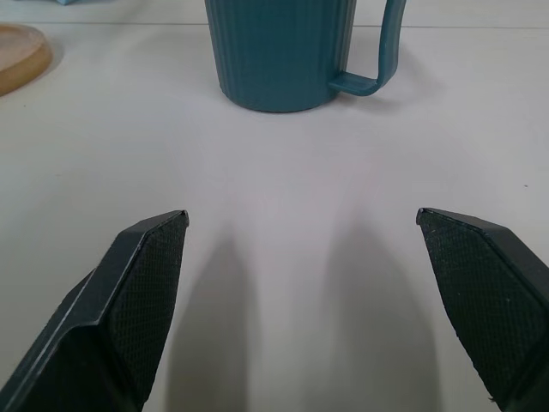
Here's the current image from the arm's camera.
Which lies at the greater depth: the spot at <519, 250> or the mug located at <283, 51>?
mug located at <283, 51>

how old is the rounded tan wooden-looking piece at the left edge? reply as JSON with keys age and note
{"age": null, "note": "can't tell its age from a photo"}

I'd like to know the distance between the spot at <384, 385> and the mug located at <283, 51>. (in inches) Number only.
5.6

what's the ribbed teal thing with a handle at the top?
A mug

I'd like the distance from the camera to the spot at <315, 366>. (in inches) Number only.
3.8

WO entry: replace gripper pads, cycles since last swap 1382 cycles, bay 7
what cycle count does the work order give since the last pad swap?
The work order gives 1382 cycles since the last swap.

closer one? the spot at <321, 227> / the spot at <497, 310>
spot at <497, 310>

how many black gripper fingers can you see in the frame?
Two black gripper fingers are visible.

